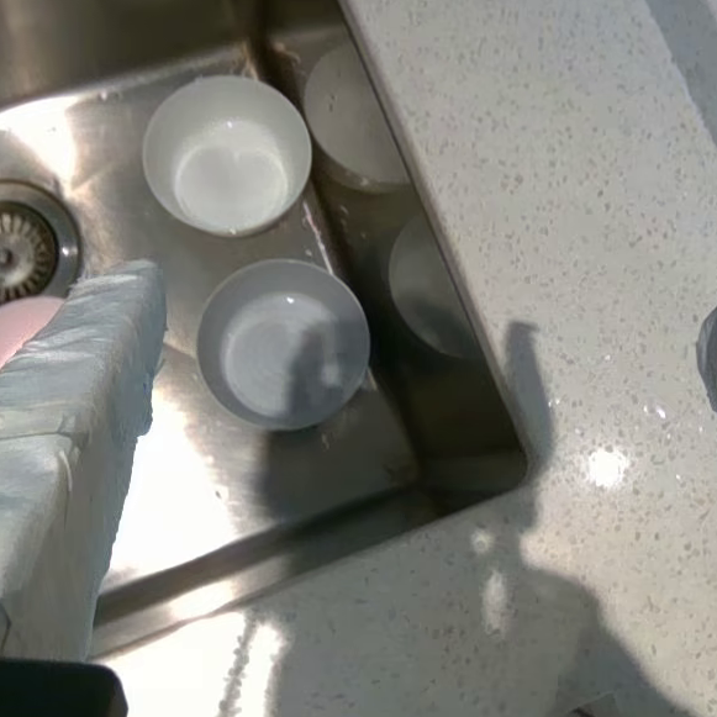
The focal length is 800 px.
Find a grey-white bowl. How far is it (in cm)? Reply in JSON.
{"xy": [283, 343], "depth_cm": 62.4}
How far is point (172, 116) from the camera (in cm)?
61.7
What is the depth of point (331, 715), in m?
0.350
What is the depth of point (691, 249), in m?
0.414
